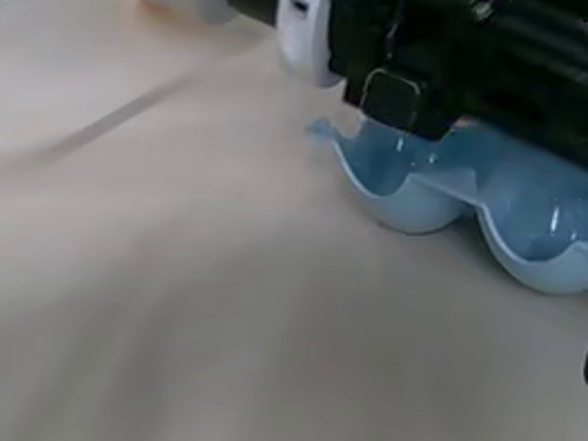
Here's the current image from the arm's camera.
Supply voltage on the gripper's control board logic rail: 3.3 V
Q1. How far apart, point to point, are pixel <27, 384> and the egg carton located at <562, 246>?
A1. ~14.4 cm

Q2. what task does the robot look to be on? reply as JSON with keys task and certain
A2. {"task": "working at or near a light blue tray with rounded cups, possibly an egg carton", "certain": false}

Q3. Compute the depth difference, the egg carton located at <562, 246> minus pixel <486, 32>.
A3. ~4.0 cm

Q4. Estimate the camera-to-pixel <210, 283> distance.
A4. ~25.1 cm

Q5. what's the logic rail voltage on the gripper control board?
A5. The gripper control board's logic rail is at 3.3 V.

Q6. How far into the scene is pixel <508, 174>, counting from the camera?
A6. ~24.6 cm

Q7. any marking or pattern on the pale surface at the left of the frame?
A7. soft grey shadow streaks

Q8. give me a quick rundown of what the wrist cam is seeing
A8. A black and white mechanism, likely part of the gripper, reaches in from the top right over a light blue plastic piece with rounded cups. Both are above a pale, mostly bare surface with soft shadows. There's also a blurry whitish and orange shape cut off at the top edge.

